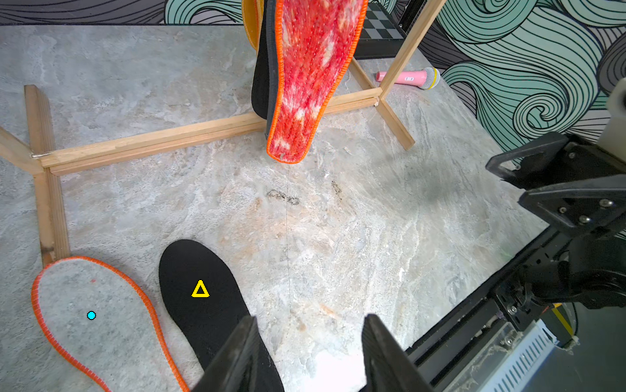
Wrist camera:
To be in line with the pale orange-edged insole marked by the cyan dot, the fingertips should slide 24 centimetres to the left.
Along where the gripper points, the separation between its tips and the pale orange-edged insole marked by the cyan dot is 10 centimetres.
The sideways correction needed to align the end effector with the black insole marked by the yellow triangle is 14 centimetres to the left.
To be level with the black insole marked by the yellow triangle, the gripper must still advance 14 centimetres.
